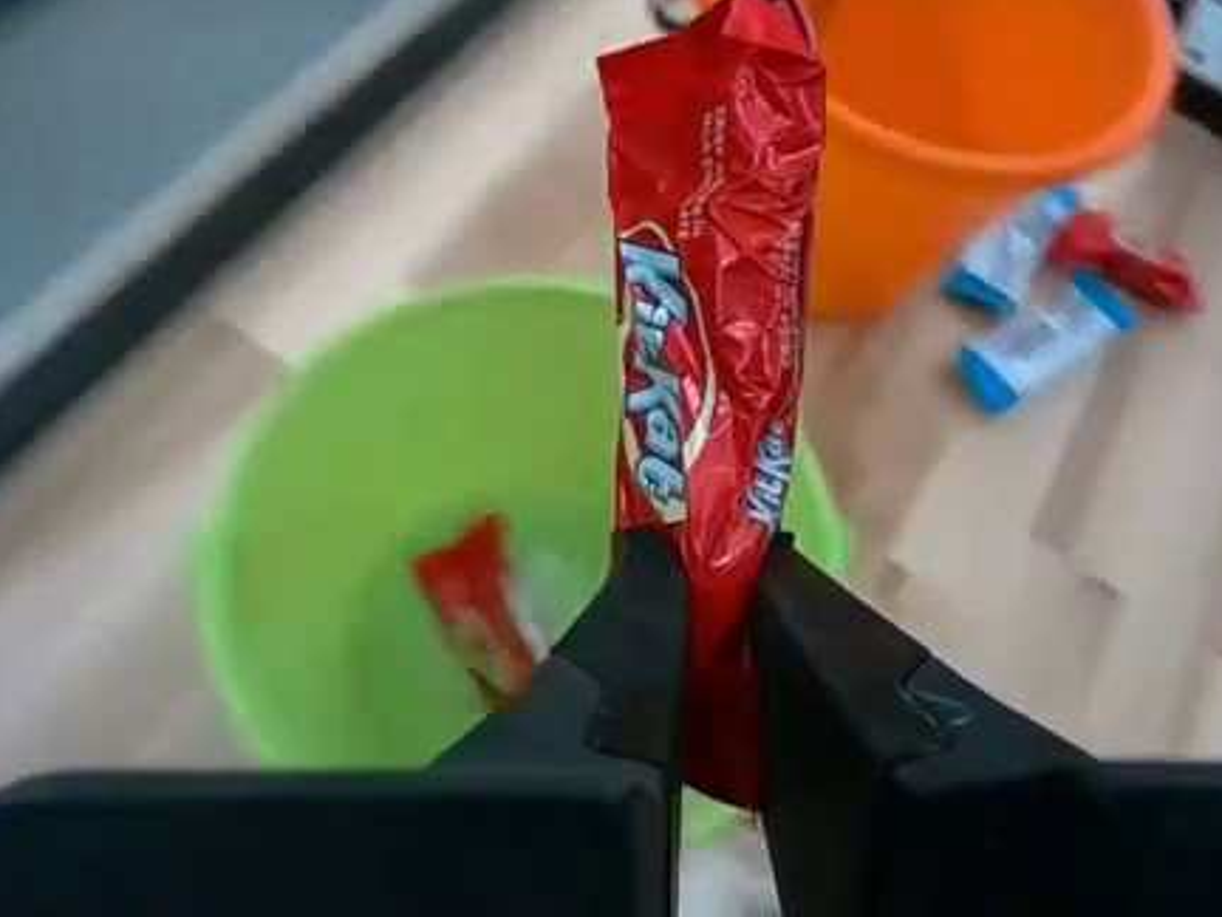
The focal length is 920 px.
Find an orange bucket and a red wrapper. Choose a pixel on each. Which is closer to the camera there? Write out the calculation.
Orange bucket: at (991, 12), depth ≈ 36.0 cm
Red wrapper: at (714, 91), depth ≈ 9.9 cm
Comparison: 9.9 < 36.0
Answer: red wrapper
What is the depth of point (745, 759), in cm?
9.4
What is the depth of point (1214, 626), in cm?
36.2
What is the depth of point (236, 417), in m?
0.33
